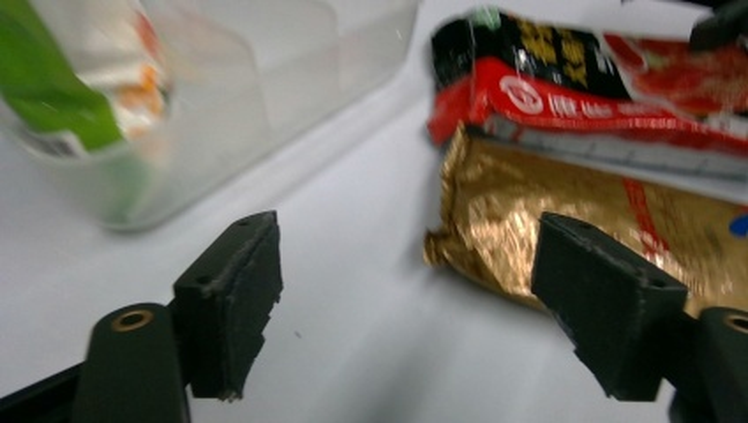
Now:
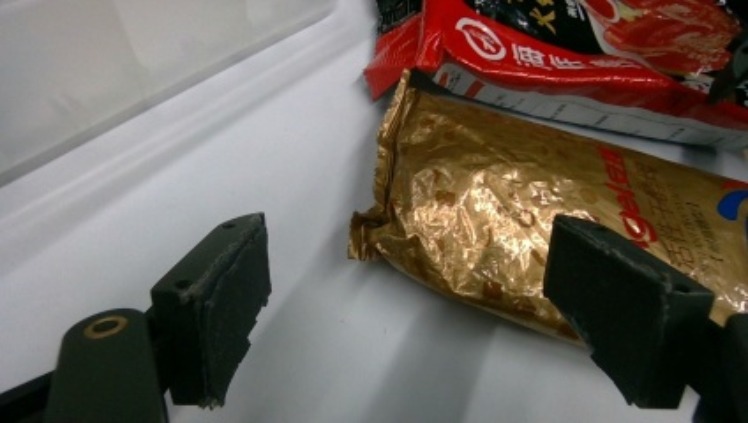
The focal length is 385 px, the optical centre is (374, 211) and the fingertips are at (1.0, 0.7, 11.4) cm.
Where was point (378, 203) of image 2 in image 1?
[444, 223]
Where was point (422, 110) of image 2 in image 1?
[474, 153]
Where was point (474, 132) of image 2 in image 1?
[517, 169]
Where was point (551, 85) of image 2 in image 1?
[582, 131]
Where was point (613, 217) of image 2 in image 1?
[630, 233]
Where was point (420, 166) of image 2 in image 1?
[474, 195]
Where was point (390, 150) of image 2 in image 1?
[451, 184]
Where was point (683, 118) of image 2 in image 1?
[706, 152]
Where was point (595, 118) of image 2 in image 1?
[624, 155]
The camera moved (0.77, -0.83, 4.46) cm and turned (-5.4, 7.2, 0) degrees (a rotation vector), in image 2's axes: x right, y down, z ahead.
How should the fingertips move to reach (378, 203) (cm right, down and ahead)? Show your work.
Same point in image 1: (444, 223)
Lens distortion: small
With the camera's turn undone = (444, 223) rotated by (5.4, -7.2, 0) degrees = (395, 187)
Shift in x = 395 − 378 = 17 px
Pixels from centre = 395 − 374 = 21 px
Depth = (focal length × move right − pixels from centre × move ahead) / shift = (385 × 0.77 − 21 × 4.46) / 17 = (296.45 − 93.66) / 17 = 202.79 / 17 = 11.9 cm
Right of the camera = (x − centre x) × depth / focal length = (378 − 374) × 11.9 / 385 = 0.1 cm
Down from the camera = (y − centre y) × depth / focal length = (203 − 211) × 11.9 / 385 = -0.2 cm
From the fingertips = (right, down, depth) − fingertips = (0.1, -0.2, 11.9) − (1.0, 0.7, 11.4) = (-0.9, -0.9, 0.5) cm
Is that point where the fingertips would close? maybe
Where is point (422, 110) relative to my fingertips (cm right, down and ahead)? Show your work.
Same point in image 1: (474, 153)
Lens distortion: small
With the camera's turn undone = (474, 153) rotated by (5.4, -7.2, 0) degrees = (425, 117)
Shift in y = 117 − 110 = 7 px, too small to triangulate
Estimated depth ≈ 14.9 cm
Right of the camera = (x − centre x) × depth / focal length = (422 − 374) × 14.9 / 385 = 1.9 cm
Down from the camera = (y − centre y) × depth / focal length = (110 − 211) × 14.9 / 385 = -3.9 cm
From the fingertips = (right, down, depth) − fingertips = (1.9, -3.9, 14.9) − (1.0, 0.7, 11.4) = (0.9, -4.6, 3.5) cm
Is that point where the fingertips would close? no
